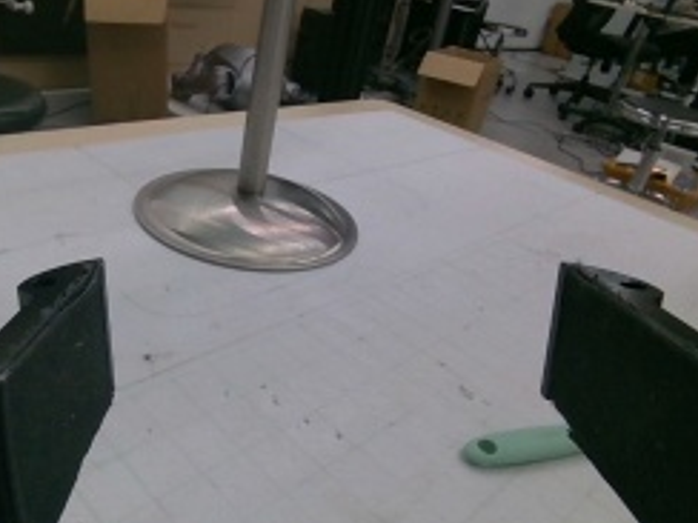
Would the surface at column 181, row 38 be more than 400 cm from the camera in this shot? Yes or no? No.
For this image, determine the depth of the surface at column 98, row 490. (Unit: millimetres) 202 mm.
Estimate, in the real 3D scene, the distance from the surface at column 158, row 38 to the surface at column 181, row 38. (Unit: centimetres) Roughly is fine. 66 cm.
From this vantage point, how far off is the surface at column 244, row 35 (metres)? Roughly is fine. 3.10 m.
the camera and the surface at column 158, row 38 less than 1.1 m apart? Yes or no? No.
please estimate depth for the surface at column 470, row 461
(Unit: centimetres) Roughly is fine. 26 cm.
